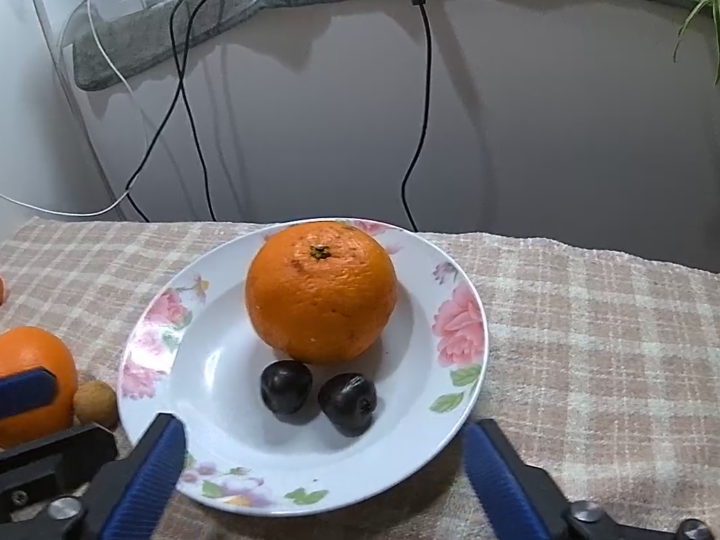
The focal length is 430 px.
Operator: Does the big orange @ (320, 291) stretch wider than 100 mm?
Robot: No
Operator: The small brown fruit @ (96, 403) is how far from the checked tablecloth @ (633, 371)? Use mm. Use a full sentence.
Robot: The distance from the checked tablecloth @ (633, 371) to the small brown fruit @ (96, 403) is 285 mm.
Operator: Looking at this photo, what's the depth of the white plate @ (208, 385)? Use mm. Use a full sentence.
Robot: Relative to the camera, the white plate @ (208, 385) sits at a depth of 216 mm.
